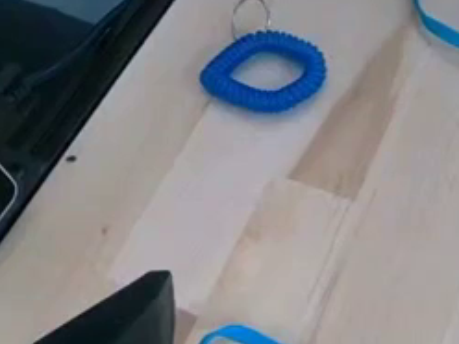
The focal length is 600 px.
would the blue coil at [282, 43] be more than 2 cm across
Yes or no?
yes

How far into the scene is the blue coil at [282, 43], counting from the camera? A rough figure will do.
29 cm

